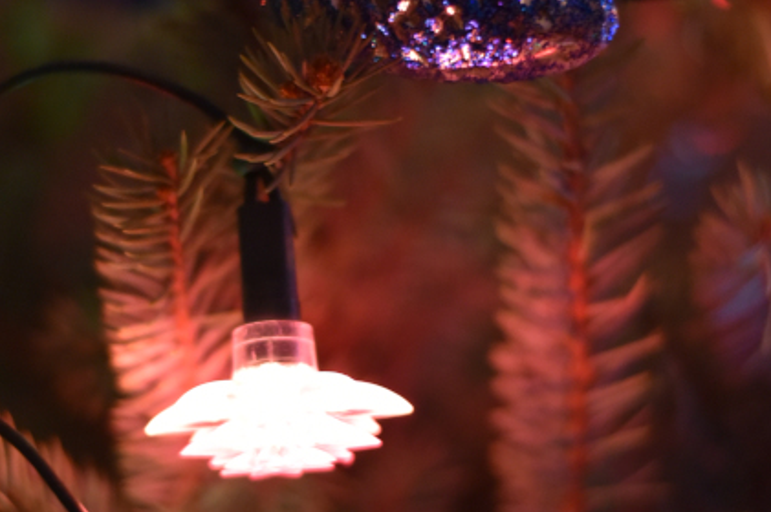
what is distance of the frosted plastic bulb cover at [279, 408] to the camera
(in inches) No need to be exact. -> About 9 in.
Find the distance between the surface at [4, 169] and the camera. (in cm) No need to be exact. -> 32 cm.
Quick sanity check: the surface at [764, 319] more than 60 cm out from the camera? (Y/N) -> N
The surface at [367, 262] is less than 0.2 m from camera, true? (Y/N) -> N
